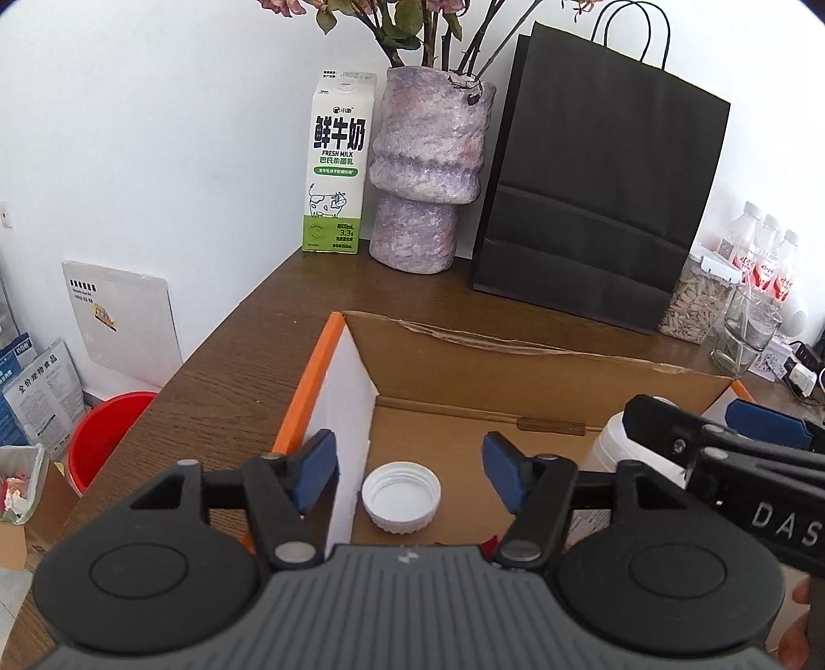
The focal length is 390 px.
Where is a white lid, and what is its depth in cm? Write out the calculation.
Location: (401, 496)
Opposite edges: (360, 498), (441, 498)
Apparent size = 441 − 360 = 81 px
Real size ≈ 4.3 cm
Distance = focal length × real size ÷ apparent size = 390 × 4.3 ÷ 81 = 20.7 cm
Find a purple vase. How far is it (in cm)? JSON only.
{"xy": [428, 170], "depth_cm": 38.4}
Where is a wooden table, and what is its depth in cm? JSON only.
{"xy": [248, 361], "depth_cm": 29.2}
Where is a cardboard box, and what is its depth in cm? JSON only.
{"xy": [542, 371], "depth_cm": 25.2}
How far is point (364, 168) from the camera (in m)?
0.426
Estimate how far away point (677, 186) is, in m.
0.338
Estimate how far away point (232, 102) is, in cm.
46.5
